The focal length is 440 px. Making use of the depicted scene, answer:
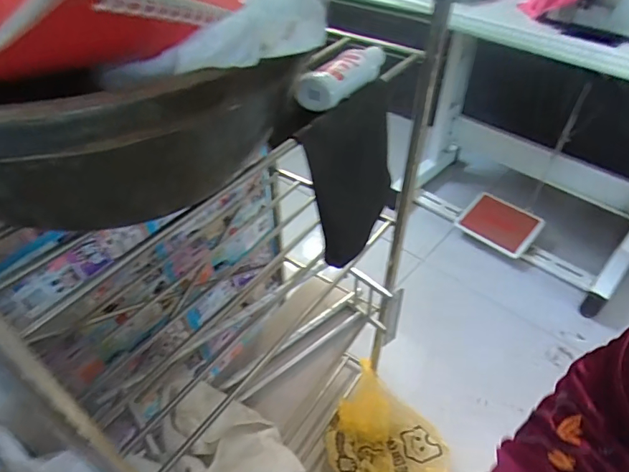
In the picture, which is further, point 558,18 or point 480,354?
point 480,354

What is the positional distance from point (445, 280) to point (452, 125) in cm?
78.5

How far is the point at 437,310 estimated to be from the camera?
149.7cm

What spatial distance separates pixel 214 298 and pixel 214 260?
0.340 feet

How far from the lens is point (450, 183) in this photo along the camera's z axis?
2.021 meters

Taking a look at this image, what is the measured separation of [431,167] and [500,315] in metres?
0.855

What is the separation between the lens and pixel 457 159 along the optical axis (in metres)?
2.119

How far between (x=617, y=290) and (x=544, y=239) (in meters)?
0.301

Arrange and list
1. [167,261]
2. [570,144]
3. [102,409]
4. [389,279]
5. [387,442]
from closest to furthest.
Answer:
[102,409], [167,261], [389,279], [387,442], [570,144]

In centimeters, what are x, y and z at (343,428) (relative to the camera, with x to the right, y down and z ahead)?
(7.3, 47.8, 109.7)

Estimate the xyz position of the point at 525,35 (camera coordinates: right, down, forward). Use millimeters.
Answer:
(612, -582, 1282)

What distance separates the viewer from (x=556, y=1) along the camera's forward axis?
1117 mm

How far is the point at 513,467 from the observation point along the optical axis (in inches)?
13.38

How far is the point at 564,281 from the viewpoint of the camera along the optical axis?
62.00 inches

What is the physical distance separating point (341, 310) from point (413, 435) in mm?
396

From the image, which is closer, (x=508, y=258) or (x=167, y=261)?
(x=167, y=261)

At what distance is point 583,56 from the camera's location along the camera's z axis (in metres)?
1.246

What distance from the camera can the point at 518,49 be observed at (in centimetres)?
135.9

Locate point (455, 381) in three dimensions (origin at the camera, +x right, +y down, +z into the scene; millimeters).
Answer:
(407, 421, 1273)

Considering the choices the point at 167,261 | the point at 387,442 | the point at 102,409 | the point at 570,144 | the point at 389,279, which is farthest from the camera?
the point at 570,144

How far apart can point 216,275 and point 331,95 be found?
62.2 centimetres

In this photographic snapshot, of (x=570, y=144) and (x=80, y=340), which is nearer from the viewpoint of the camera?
(x=80, y=340)

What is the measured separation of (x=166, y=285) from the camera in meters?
0.887
